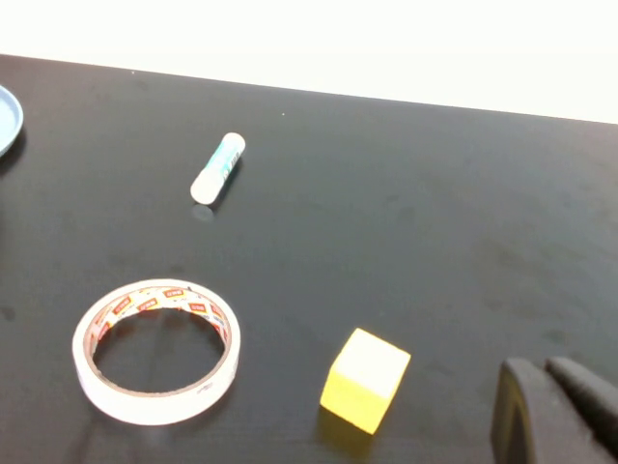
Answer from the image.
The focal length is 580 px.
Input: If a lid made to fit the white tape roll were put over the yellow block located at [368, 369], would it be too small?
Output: no
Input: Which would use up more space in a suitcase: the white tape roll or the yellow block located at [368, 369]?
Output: the white tape roll
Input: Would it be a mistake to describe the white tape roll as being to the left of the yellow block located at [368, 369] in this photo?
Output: no
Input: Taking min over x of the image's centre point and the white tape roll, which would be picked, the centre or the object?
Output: the object
